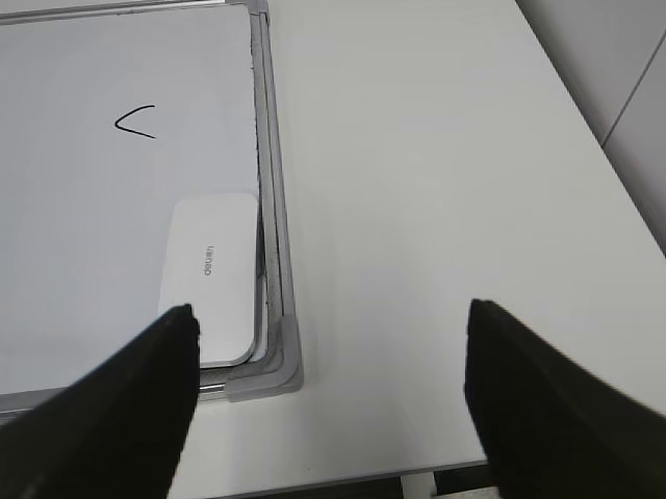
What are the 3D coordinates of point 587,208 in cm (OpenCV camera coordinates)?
(20.9, -1.8, 42.7)

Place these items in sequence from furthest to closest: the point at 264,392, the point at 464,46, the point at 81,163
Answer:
the point at 464,46, the point at 81,163, the point at 264,392

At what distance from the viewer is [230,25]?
58.3 centimetres

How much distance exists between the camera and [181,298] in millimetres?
332

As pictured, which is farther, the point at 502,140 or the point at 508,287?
the point at 502,140

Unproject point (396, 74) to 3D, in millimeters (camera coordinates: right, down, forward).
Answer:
(64, -164, 536)

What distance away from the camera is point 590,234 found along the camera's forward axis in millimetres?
411

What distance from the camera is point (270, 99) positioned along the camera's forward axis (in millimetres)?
507

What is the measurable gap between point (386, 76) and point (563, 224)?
0.770ft

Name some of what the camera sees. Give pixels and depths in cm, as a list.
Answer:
- white table (436, 187): 44.4 cm

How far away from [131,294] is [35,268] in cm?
8.2

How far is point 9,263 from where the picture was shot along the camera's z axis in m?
0.393

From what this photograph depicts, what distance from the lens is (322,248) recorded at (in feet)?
1.336

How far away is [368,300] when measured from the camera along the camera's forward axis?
1.244ft

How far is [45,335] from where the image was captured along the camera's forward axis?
0.355 m

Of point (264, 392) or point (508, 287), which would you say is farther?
point (508, 287)

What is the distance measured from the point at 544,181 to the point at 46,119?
1.531 ft

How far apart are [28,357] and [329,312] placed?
0.205 meters
